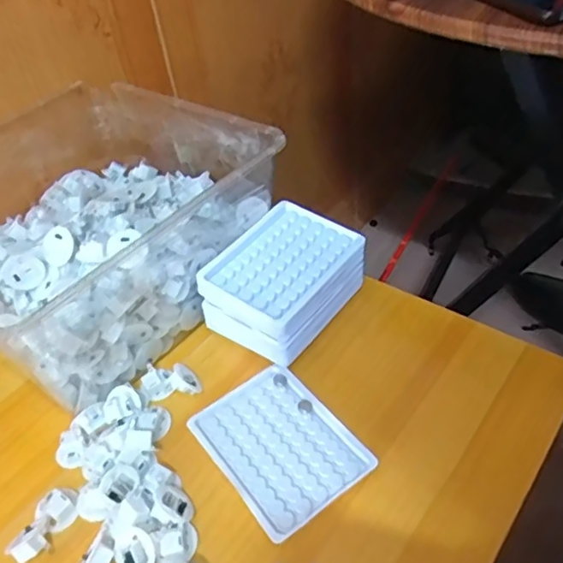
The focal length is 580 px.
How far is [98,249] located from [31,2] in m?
0.317

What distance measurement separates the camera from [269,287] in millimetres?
505

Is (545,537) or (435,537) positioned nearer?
(435,537)

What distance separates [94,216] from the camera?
526mm

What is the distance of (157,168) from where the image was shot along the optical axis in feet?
2.275

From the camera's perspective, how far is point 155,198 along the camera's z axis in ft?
1.904

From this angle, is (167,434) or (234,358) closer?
(167,434)

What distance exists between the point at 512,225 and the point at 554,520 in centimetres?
76.9

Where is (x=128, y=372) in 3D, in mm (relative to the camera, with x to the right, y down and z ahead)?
(-136, 81, 514)

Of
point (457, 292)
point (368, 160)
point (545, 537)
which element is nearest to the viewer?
point (545, 537)

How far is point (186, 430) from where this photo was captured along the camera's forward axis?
0.471m

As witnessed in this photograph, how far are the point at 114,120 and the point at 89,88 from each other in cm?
4.4

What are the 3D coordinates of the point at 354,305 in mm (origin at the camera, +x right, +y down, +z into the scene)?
(72, 23, 569)

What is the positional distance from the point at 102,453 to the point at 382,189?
117.4 cm

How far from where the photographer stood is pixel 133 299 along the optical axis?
19.00 inches

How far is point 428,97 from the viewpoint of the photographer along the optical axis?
50.82 inches

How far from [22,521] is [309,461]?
23.8 centimetres

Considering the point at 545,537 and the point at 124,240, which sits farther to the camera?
the point at 545,537

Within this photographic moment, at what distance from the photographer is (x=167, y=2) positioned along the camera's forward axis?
2.355 feet

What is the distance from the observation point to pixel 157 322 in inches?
20.20

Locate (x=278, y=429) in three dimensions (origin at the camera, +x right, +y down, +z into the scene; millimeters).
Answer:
(-2, 120, 469)

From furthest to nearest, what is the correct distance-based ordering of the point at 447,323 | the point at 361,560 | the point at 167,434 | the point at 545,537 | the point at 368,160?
1. the point at 368,160
2. the point at 545,537
3. the point at 447,323
4. the point at 167,434
5. the point at 361,560

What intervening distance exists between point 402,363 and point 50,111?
47.9 cm
